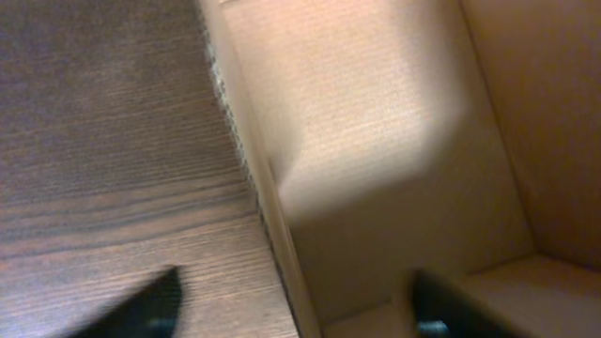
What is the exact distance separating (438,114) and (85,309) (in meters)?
0.221

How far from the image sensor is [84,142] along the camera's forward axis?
16.4 cm

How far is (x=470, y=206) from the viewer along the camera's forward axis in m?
0.171

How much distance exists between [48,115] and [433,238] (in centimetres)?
22.2

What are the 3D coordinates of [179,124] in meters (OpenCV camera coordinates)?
(-0.064, -0.024, 0.166)

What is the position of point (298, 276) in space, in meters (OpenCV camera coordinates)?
(0.000, 0.059, 0.166)

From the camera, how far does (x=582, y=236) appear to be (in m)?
0.149

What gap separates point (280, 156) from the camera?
167 millimetres

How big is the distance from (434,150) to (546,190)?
0.059 metres

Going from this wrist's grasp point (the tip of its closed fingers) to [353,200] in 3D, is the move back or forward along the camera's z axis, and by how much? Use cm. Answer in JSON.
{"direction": "forward", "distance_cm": 7.4}

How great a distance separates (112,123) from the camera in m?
0.164

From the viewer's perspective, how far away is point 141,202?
0.539ft

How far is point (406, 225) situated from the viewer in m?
0.170

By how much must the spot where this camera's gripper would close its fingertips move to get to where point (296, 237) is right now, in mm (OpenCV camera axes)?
(-1, 3, 72)

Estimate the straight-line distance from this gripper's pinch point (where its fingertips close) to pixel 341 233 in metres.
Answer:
0.077

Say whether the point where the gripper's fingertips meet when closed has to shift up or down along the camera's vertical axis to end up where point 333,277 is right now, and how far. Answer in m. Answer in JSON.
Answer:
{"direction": "down", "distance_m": 0.025}

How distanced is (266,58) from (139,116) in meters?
0.076

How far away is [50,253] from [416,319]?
184 mm

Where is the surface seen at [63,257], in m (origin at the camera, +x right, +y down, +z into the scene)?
(-0.126, 0.048, 0.162)

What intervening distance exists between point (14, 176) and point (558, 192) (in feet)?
0.932

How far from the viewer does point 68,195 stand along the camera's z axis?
163 mm

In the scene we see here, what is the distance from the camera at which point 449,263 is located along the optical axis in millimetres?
171
